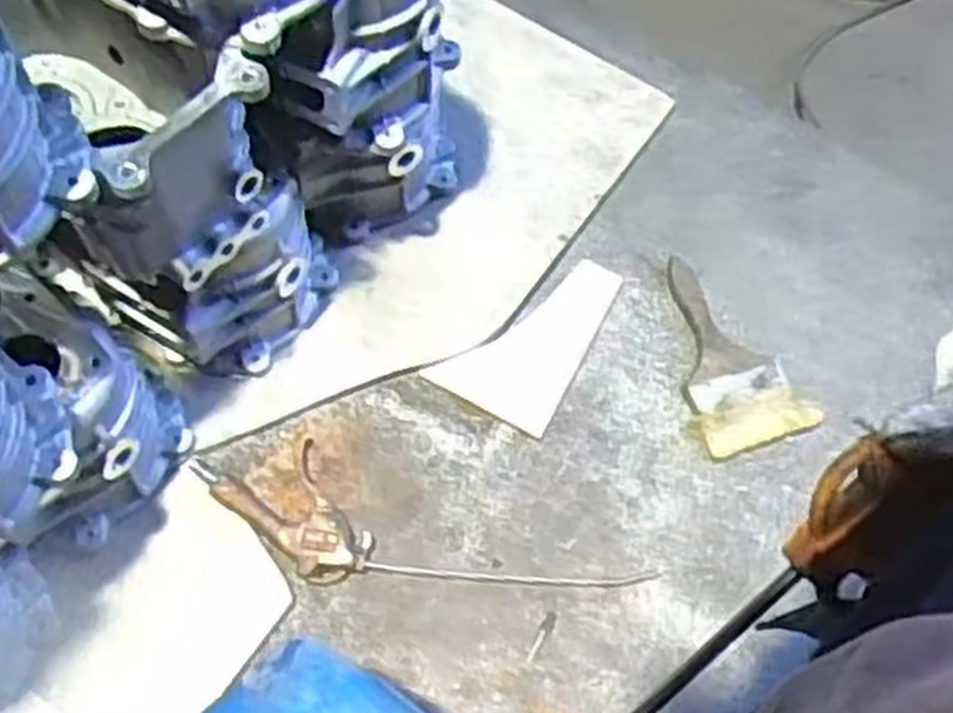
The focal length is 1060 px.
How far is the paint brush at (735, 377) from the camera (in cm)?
97.6
